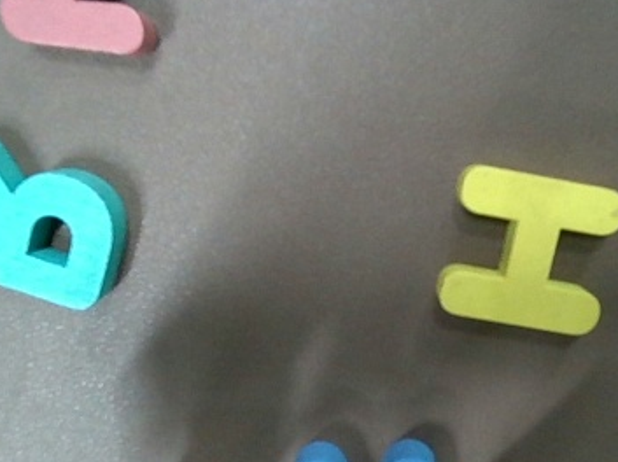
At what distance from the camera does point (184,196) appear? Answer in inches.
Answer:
5.4 in
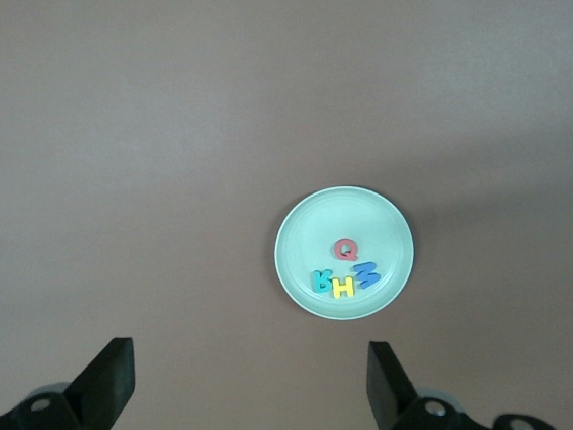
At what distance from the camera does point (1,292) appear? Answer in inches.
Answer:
24.4 in
